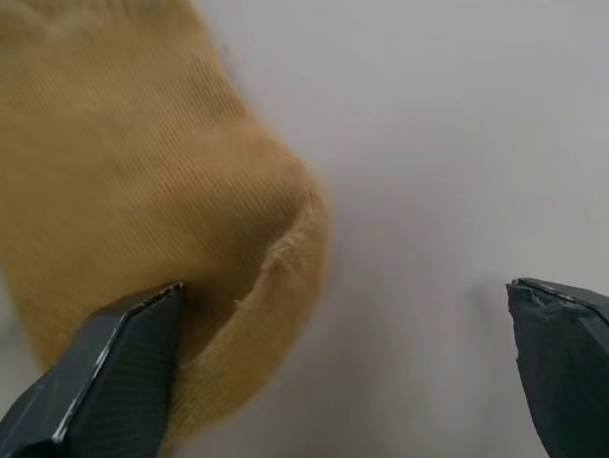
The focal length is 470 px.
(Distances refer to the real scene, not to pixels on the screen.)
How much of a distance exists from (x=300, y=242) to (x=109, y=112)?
6.1 centimetres

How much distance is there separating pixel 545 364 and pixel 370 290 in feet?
0.14

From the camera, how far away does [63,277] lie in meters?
0.09

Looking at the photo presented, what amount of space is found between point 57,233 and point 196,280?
32 mm

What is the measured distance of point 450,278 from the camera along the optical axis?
0.12 metres

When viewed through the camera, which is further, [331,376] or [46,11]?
[46,11]

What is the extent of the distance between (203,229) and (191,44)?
61mm

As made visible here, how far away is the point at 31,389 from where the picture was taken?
61mm

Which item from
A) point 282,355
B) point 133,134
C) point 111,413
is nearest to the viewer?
point 111,413

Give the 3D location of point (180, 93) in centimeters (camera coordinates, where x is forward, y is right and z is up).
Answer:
(12.2, -3.2, 3.5)

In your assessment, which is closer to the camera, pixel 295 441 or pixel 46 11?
pixel 295 441

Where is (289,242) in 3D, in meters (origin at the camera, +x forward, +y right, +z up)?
(0.093, -0.003, -0.003)

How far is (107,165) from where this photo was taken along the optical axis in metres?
0.11

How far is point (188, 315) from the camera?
9.2 cm

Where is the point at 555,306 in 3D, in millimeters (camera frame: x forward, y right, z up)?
(81, 44, -14)

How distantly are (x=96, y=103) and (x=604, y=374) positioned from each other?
0.12 metres

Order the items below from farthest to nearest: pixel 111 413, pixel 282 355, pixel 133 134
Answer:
pixel 133 134, pixel 282 355, pixel 111 413

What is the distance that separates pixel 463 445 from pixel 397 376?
0.063 feet

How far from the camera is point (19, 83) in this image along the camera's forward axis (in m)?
0.12

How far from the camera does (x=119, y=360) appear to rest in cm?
6.6

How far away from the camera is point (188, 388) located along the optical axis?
83 millimetres

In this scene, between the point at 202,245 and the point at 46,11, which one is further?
the point at 46,11

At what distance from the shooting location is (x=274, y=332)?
0.09m
